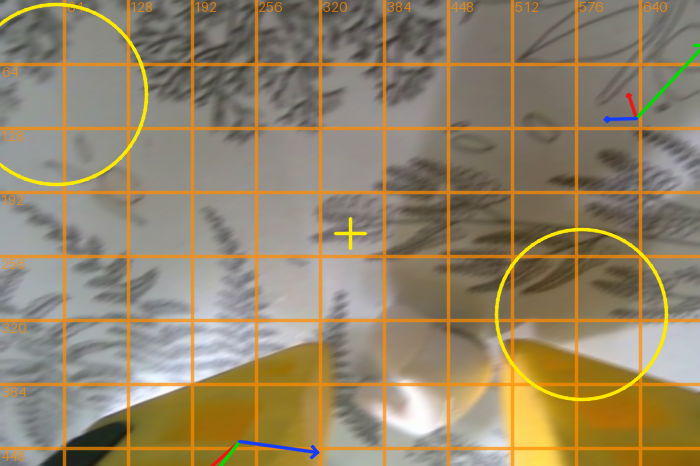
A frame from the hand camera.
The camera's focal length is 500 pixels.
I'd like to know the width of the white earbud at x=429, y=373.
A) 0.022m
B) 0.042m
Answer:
A
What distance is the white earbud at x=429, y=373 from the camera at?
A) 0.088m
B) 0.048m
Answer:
A
